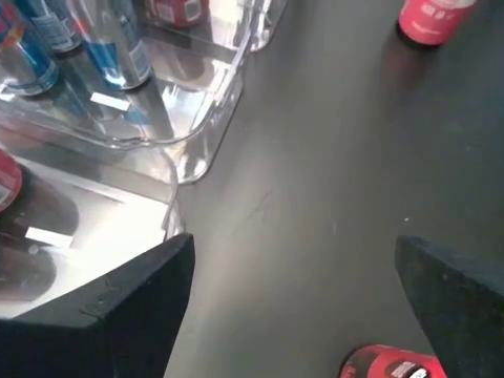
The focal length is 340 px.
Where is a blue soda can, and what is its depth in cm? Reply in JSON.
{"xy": [103, 17], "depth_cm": 26.4}
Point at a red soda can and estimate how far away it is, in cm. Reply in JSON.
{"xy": [429, 17], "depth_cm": 36.0}
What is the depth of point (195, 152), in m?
0.33
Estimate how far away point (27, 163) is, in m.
0.31
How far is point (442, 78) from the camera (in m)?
0.38
